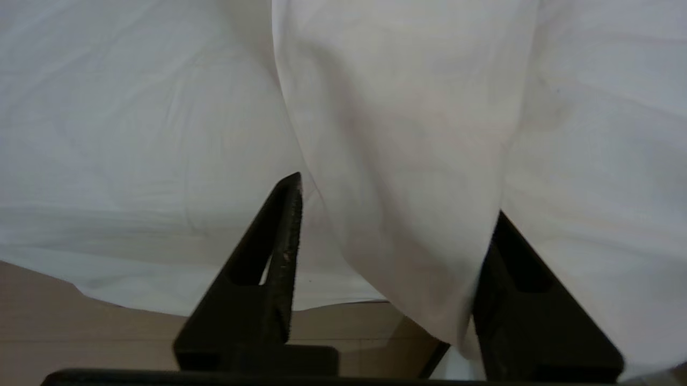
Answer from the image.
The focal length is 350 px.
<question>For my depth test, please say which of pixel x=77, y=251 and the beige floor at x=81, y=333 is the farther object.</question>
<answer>It's the beige floor at x=81, y=333.</answer>
